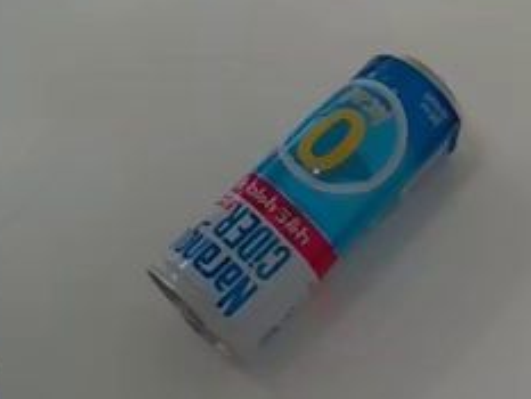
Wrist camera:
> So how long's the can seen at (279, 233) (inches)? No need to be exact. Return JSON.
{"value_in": 5}
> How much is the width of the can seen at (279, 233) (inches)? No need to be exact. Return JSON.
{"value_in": 2}
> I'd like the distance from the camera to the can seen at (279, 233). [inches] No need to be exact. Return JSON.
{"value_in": 13}
